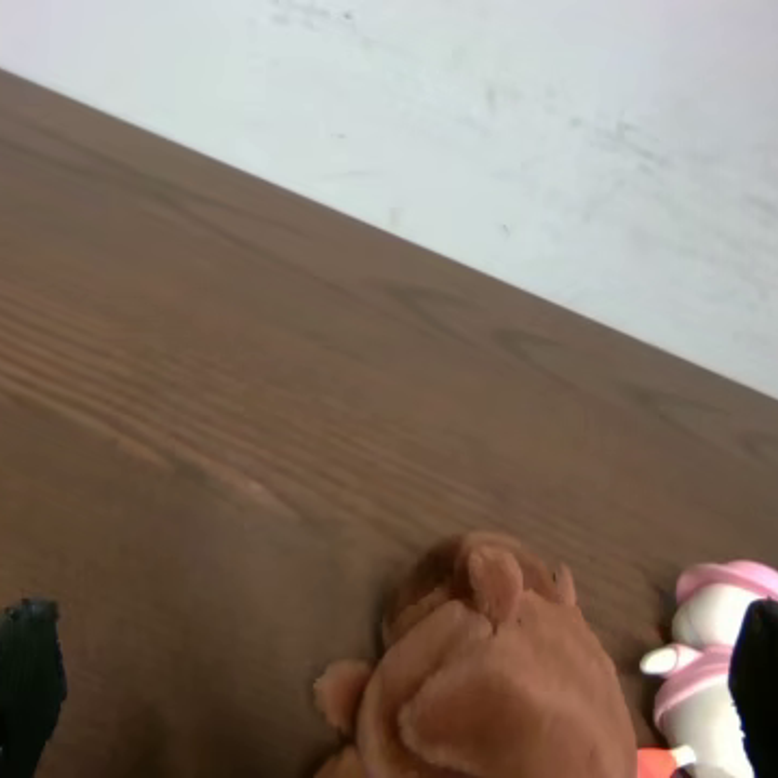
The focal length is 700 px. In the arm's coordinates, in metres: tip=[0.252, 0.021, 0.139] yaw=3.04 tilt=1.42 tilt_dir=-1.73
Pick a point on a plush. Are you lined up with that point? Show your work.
Plush: at (485, 699)
Going straight down, the gripper lands: below the image
Gap right in the image ≈ 0.055 m
Gap up in the image ≈ 0.043 m
Image right, in the arm's axes = (cos(yaw), sin(yaw)) = (cos(3.04), sin(3.04)) = (-0.995, 0.101)
Image up, in the arm's axes = (-sin(yaw), cos(yaw)) = (-0.101, -0.995)
Move = gap right × image right + gap up × image up = 0.055 × (-0.995, 0.101) + 0.043 × (-0.101, -0.995) = (-0.059, -0.037) m
Goal = tip + move = (0.252, 0.021) + (-0.059, -0.037) = (0.193, -0.016) m
Distance to move = √((-0.059)² + (-0.037)²) = 0.070 m
Lined up (within 0.02 m)? 0.070 ≥ 0.02, so no
